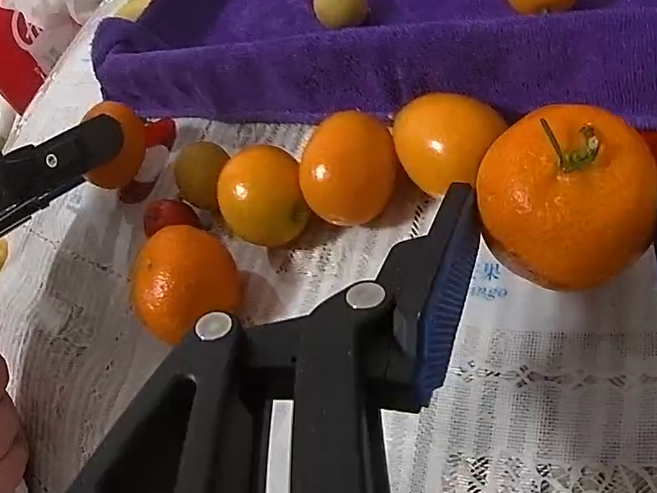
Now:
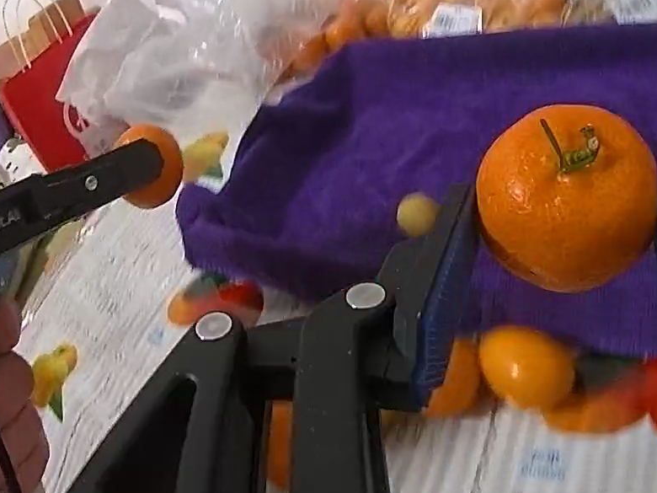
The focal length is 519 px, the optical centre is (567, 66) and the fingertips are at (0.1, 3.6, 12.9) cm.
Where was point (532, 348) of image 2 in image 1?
[457, 118]
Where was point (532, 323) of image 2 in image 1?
[460, 89]
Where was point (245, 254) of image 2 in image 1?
[158, 76]
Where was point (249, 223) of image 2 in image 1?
[165, 49]
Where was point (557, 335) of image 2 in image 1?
[491, 101]
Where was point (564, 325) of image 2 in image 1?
[501, 90]
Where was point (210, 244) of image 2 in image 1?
[124, 74]
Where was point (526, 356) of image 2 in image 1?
[450, 128]
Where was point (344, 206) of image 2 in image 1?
[265, 17]
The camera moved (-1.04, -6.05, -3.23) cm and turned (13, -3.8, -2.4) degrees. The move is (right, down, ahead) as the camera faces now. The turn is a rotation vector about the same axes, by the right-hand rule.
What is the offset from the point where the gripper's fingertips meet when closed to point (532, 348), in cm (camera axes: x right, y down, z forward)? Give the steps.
In image 1: (457, 118)
Lens distortion: too large to triangulate
Depth by eye ≈ 17.3 cm
Right of the camera ≈ -1.3 cm
Down from the camera ≈ 10.5 cm
Offset = (right, down, depth) − fingertips = (-1.3, 10.5, 17.3) − (0.1, 3.6, 12.9) = (-1.4, 6.9, 4.4) cm
If I closed now, would that point be between the fingertips? no
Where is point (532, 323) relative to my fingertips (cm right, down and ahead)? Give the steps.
In image 1: (460, 89)
Lens distortion: too large to triangulate
Depth by eye ≈ 19.2 cm
Right of the camera ≈ -1.4 cm
Down from the camera ≈ 10.4 cm
Offset = (right, down, depth) − fingertips = (-1.4, 10.4, 19.2) − (0.1, 3.6, 12.9) = (-1.5, 6.8, 6.3) cm
If I closed now, would that point be between the fingertips? no
